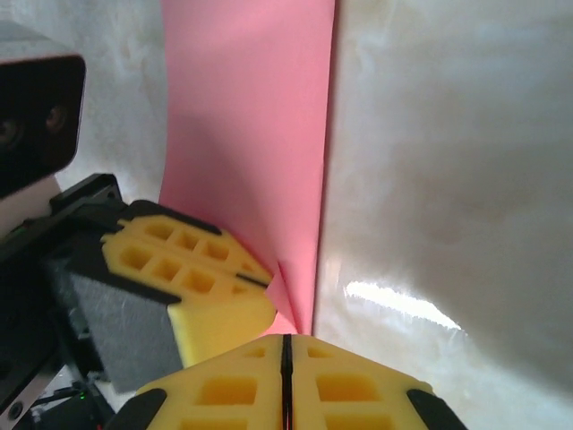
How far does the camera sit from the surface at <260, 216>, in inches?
Roughly 5.6 in
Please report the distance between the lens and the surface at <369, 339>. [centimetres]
Roughly 11.7 cm
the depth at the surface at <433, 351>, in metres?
Roughly 0.100 m
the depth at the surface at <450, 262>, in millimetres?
Roughly 91 mm
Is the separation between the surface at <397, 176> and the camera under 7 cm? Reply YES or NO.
NO
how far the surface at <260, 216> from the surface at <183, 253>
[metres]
Roughly 0.033 m
